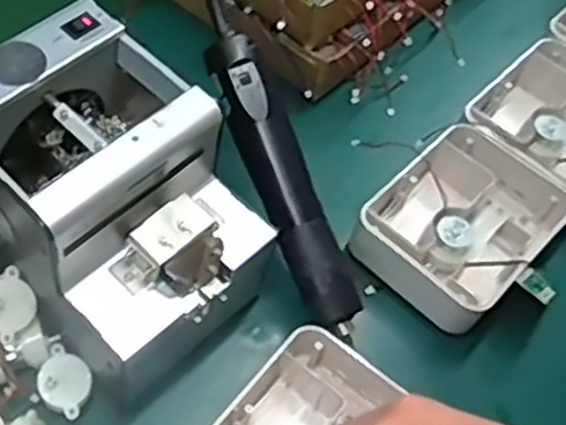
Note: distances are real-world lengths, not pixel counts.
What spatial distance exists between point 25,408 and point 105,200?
14.7cm

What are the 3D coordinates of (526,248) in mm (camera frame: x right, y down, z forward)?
(161, 23, 584)

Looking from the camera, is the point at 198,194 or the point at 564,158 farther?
the point at 564,158

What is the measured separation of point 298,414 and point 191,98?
221 millimetres

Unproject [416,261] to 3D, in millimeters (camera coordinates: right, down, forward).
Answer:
(82, 30, 532)

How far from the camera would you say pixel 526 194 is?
60.3cm

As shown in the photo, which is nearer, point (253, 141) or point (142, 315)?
point (142, 315)

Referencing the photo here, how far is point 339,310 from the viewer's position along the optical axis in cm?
50.7

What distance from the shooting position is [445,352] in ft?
1.811

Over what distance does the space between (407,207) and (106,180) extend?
0.270m

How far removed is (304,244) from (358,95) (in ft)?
0.535

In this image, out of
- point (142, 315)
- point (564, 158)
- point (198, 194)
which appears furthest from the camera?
point (564, 158)

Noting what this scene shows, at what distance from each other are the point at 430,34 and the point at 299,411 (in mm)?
326

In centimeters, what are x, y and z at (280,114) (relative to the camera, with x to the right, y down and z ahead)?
(-0.3, -6.4, 52.1)

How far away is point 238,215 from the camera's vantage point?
1.570 ft

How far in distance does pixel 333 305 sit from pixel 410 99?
0.238m

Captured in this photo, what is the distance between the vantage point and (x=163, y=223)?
440mm

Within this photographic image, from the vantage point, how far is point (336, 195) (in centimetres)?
65.7

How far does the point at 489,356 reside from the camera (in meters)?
0.548

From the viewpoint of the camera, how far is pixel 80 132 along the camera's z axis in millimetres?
434

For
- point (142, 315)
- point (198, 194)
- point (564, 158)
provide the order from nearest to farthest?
point (142, 315) < point (198, 194) < point (564, 158)

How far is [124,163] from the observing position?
0.414m
